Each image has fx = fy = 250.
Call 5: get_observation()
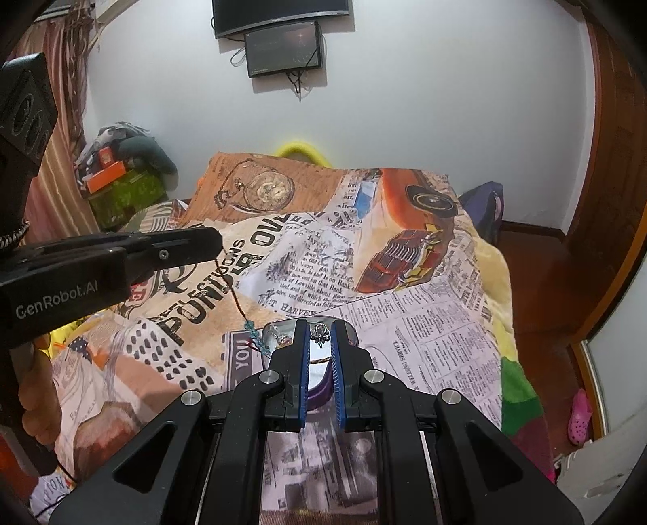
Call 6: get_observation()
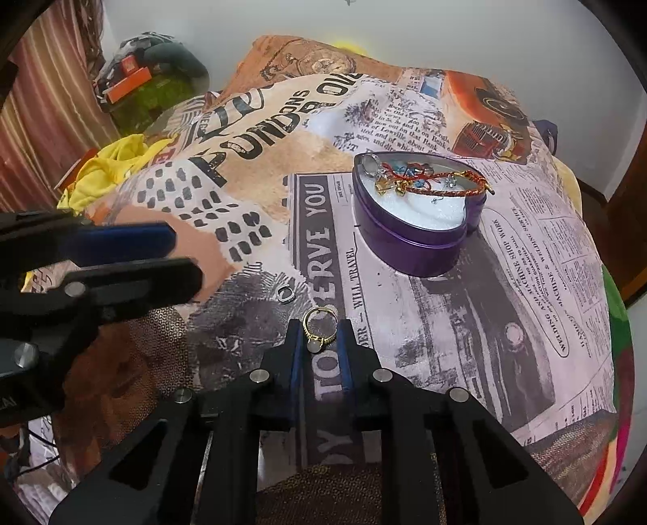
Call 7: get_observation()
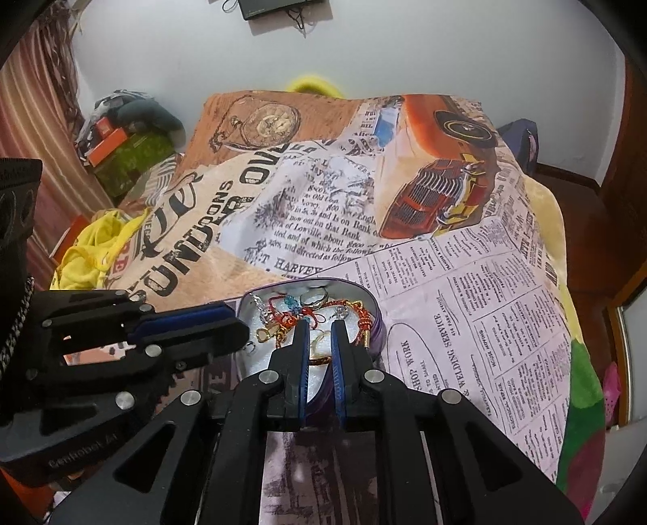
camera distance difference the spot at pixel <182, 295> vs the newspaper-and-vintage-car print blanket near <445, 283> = 4 cm
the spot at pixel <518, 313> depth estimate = 14 cm
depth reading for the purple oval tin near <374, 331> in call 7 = 14 cm
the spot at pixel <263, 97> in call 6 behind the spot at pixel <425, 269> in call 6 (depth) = 16 cm
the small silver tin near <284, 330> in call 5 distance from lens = 26 cm
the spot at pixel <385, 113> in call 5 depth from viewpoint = 111 cm
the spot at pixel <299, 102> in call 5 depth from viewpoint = 114 cm
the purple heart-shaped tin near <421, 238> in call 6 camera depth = 12 cm
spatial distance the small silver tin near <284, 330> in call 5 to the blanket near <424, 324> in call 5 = 16 cm
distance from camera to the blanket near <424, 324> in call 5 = 27 cm
